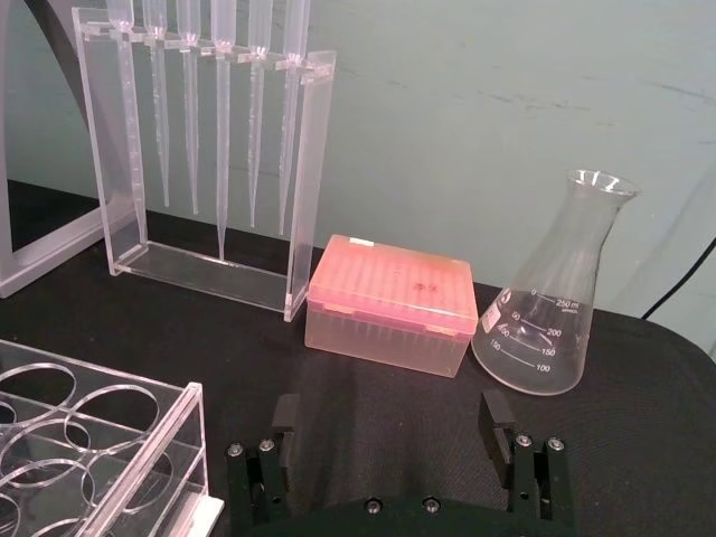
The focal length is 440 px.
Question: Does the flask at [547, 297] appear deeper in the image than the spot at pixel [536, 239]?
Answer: No

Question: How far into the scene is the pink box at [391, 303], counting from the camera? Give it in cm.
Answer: 29.6 cm

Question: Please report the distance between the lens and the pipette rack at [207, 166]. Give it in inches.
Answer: 29.4 in

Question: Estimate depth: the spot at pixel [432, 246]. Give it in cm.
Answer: 76.6 cm

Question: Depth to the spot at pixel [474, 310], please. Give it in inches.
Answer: 11.9 in

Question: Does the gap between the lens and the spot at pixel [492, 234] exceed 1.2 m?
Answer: No

